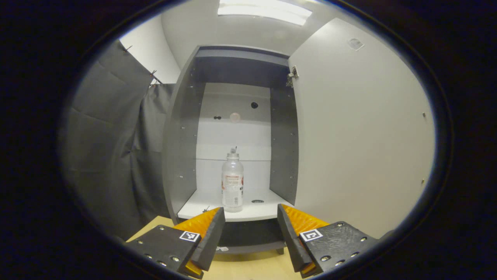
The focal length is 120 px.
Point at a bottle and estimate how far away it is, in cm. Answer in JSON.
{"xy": [231, 177], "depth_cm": 32.6}
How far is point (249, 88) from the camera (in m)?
0.648
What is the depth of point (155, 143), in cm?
82.0
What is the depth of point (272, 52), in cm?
37.6
